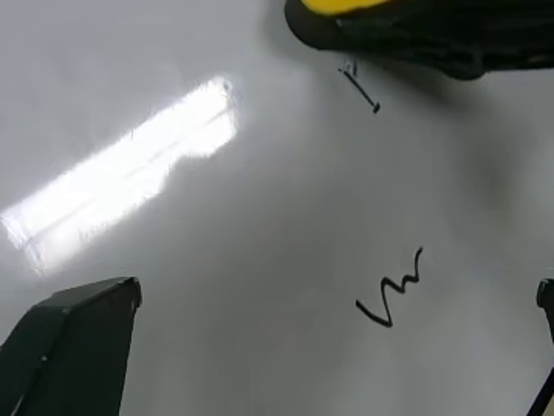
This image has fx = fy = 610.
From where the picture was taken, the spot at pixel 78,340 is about 7.5 cm away.
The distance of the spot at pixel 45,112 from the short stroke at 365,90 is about 8.8 cm.
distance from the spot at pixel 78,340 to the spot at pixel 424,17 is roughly 11.3 cm
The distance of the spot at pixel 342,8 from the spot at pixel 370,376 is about 9.5 cm.
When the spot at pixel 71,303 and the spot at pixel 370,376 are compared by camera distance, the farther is the spot at pixel 370,376.
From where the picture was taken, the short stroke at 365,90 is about 17.9 cm away.
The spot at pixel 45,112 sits 13.8 cm from the camera.
